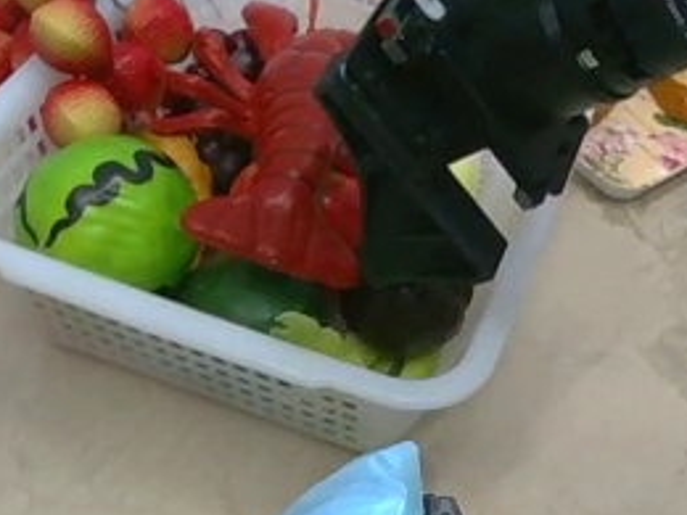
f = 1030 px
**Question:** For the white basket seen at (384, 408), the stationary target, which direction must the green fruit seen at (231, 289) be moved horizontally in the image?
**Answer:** right

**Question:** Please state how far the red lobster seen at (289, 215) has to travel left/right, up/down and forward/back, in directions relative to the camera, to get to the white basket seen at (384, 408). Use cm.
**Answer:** right by 4.1, down by 8.4, forward by 0.1

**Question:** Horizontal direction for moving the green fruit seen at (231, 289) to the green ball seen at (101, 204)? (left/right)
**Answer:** left

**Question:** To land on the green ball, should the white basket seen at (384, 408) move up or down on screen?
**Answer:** up

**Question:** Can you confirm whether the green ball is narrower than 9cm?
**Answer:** Yes.

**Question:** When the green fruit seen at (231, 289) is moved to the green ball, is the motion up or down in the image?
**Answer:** up

